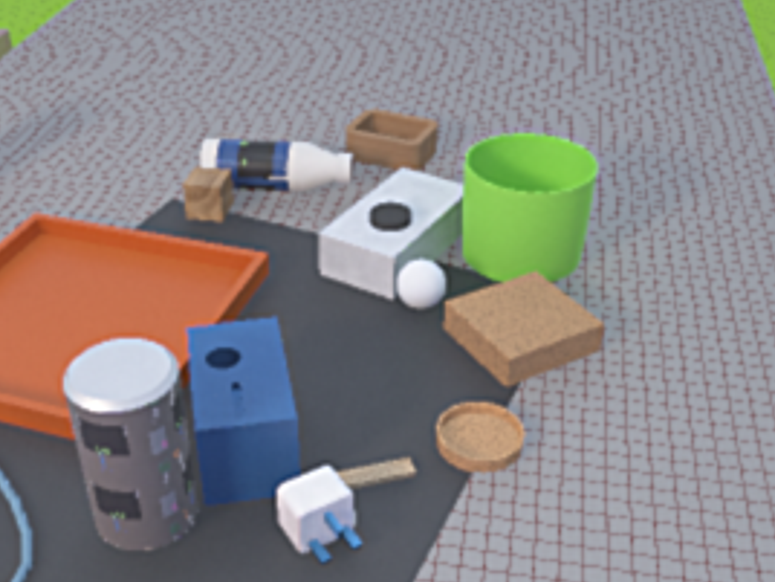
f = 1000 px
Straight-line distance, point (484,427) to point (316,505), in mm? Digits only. 161
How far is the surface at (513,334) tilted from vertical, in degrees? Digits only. 89
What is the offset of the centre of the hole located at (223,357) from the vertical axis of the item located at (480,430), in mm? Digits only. 175
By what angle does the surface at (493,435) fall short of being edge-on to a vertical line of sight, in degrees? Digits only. 88
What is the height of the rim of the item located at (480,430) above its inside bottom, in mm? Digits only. 9
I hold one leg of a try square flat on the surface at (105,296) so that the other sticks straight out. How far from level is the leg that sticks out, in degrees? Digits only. 90
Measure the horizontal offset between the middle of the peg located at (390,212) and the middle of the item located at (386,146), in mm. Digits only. 216
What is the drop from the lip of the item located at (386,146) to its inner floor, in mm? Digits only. 22
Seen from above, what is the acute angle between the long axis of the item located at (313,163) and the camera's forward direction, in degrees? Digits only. 86
